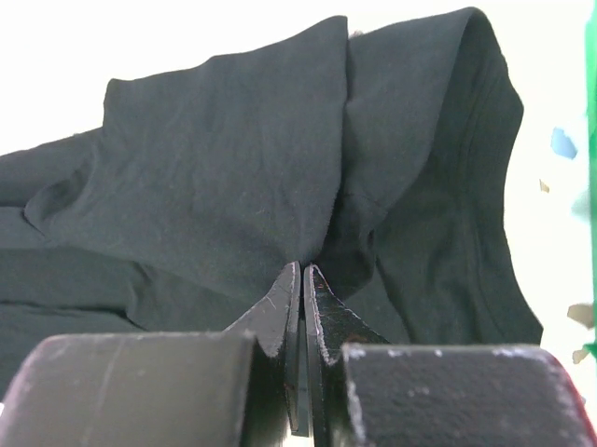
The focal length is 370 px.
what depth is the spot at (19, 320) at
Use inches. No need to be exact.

11 in

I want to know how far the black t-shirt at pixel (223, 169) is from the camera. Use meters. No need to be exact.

0.22 m

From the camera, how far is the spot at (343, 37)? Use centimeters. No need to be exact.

19 cm

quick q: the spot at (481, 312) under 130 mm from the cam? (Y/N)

N

